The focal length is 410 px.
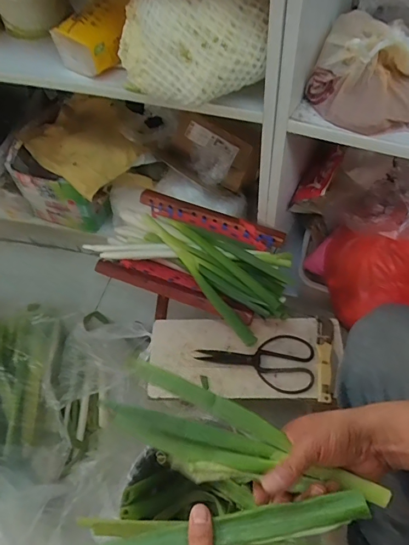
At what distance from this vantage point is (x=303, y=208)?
883 millimetres

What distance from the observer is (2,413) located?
83.9 cm

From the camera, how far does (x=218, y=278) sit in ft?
2.344

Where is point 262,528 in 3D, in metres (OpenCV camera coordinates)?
(0.055, 0.241, 0.387)

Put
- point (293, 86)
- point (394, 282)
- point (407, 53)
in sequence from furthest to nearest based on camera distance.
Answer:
point (394, 282) → point (293, 86) → point (407, 53)

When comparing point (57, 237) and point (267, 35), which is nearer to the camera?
point (267, 35)

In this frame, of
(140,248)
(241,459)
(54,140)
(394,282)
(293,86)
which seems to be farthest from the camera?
(54,140)

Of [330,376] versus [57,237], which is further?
[57,237]

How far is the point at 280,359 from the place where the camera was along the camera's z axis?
740 mm

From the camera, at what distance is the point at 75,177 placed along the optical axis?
0.854 metres

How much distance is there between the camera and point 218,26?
0.498m

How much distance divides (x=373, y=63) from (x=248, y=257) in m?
0.342

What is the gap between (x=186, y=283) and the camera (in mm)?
751

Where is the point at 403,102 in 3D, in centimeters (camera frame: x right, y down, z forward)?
(25.6, -21.8, 52.9)

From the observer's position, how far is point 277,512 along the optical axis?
0.390 m

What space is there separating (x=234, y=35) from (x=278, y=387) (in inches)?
21.32

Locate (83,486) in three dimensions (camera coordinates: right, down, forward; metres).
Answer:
(-0.224, 0.397, 0.763)

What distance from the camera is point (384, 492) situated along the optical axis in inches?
15.40

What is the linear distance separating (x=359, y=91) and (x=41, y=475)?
86.3 centimetres

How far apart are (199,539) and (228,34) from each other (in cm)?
55.5

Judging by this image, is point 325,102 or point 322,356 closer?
point 325,102

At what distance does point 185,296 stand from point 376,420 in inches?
16.13

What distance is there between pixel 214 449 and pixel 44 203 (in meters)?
0.783
